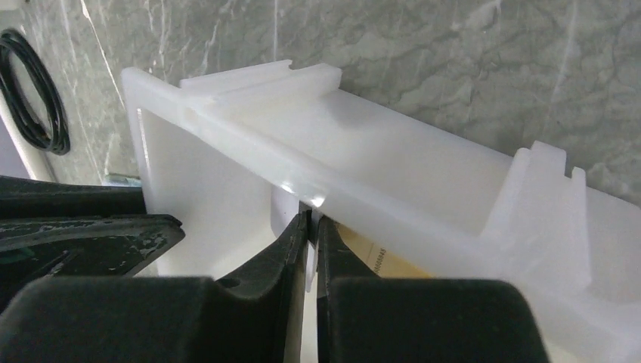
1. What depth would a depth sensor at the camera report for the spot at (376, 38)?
5.3 in
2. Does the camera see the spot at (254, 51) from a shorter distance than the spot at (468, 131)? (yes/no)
No
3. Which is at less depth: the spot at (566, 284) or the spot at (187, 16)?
The spot at (566, 284)
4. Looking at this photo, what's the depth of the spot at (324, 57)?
6.0 in
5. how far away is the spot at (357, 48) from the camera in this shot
5.6 in
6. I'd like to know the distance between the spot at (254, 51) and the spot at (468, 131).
4.6 in
